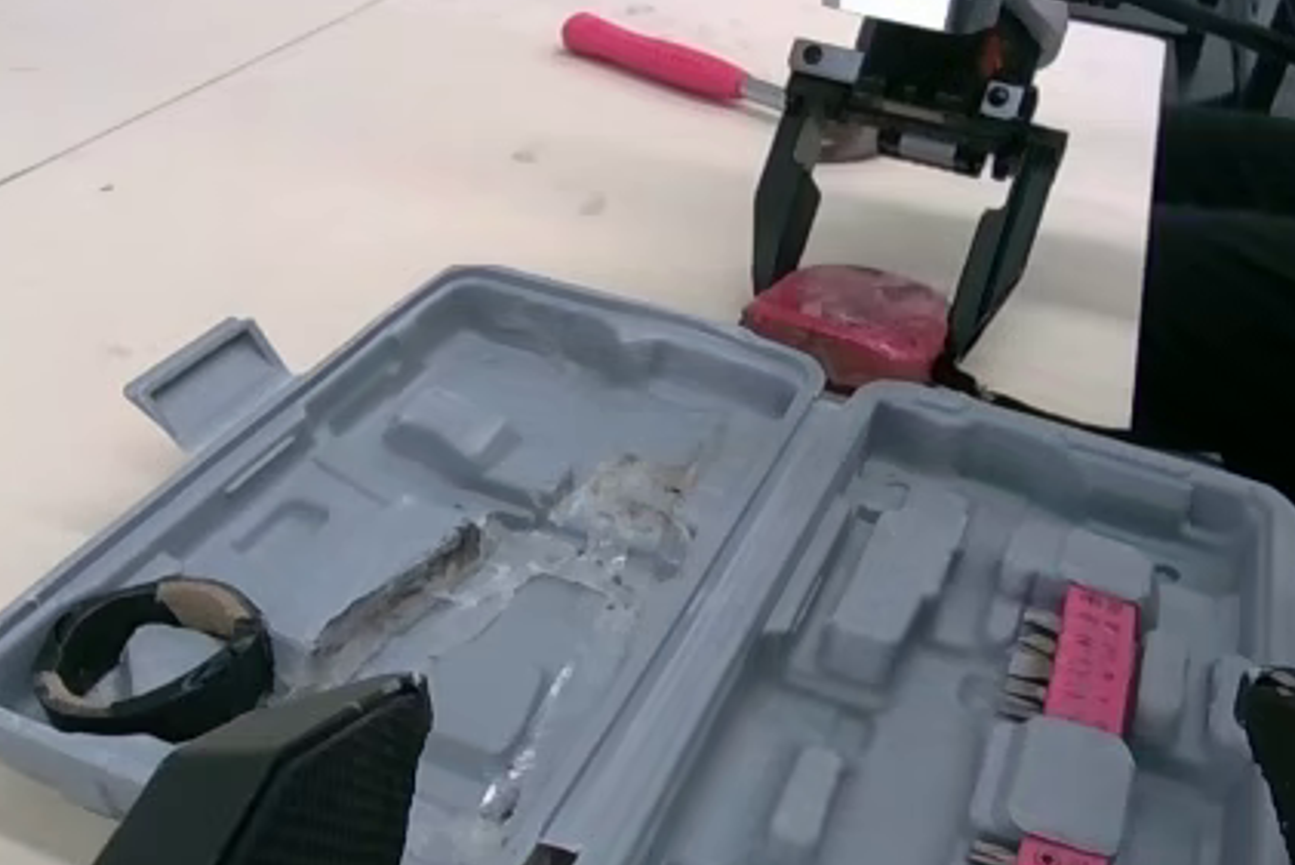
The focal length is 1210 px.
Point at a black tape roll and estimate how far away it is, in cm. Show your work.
Pixel: (87, 638)
Endpoints: (38, 658), (272, 658)
Span in pixels = 272 - 38 = 234 px
Real span ≈ 4.4 cm
Distance from the camera = focal length * real span / span in pixels = 1210 * 4.4 / 234 = 22.8 cm
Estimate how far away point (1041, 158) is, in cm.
36.6
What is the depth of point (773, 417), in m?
0.336
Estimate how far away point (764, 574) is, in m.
0.274
